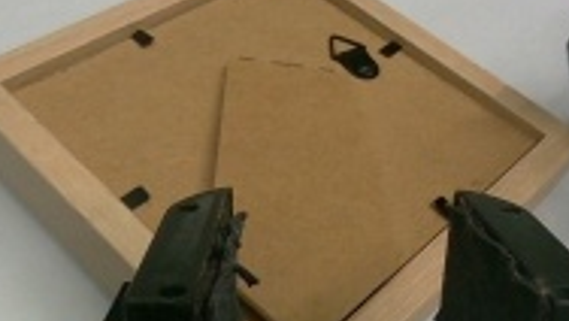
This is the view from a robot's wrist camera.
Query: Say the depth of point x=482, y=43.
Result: It's 25.9 cm away.
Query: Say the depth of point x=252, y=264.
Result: It's 14.0 cm away.
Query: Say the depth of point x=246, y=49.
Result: It's 19.3 cm away.
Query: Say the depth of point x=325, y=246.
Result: It's 14.7 cm away.
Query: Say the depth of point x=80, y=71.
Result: It's 17.8 cm away.
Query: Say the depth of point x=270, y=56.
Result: It's 19.4 cm away.
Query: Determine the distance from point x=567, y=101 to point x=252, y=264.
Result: It's about 15.7 cm.
